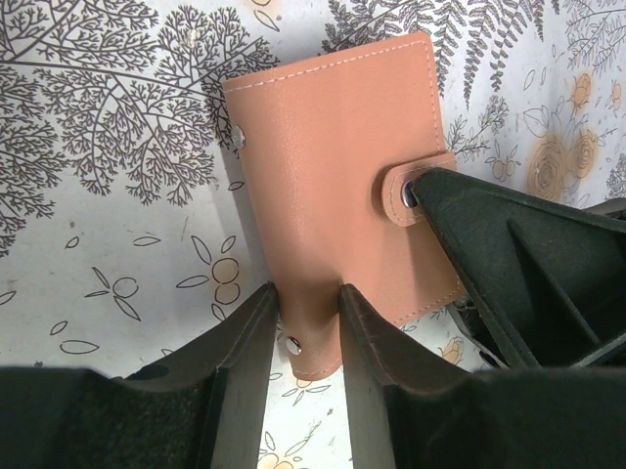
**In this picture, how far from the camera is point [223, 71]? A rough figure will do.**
130 mm

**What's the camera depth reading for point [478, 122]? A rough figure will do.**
199 mm

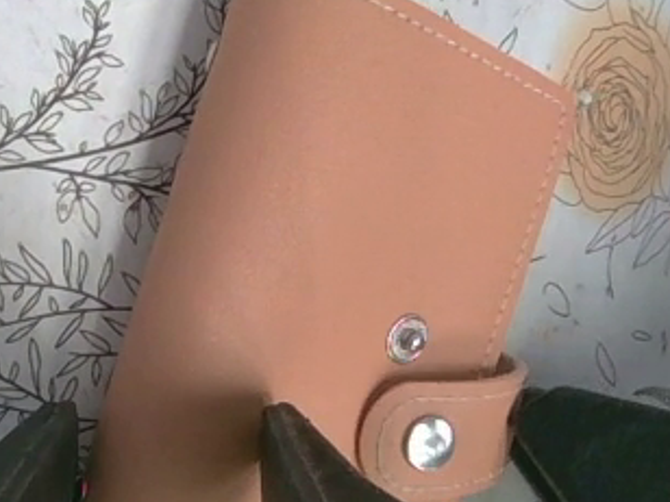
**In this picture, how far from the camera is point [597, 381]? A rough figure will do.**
228 mm

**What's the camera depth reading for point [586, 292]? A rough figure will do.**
222 mm

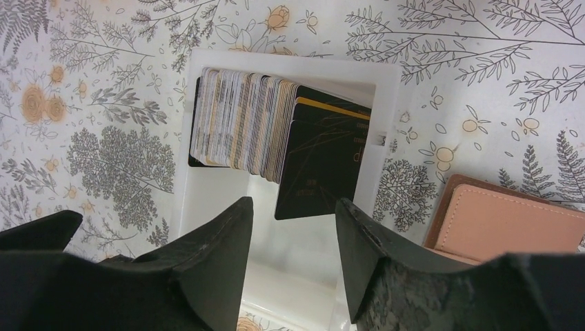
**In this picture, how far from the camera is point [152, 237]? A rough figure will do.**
298 mm

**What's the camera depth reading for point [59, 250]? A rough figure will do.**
204 mm

